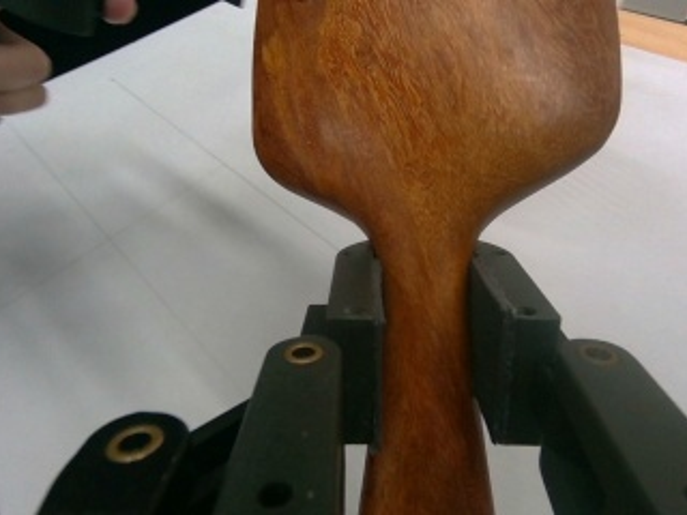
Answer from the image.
the spot at (484, 202) camera depth (inches): 3.4
nearer to lens (the spot at (615, 389) / the spot at (69, 164)): spot at (615, 389)
sensor-to-spot at (235, 153) distance (inches): 14.0
camera depth of the spot at (335, 91) (inches): 3.3
farther from lens, the spot at (677, 230) or the spot at (503, 400): spot at (677, 230)
the spot at (677, 230)–the spot at (335, 91) distance (inches): 9.9
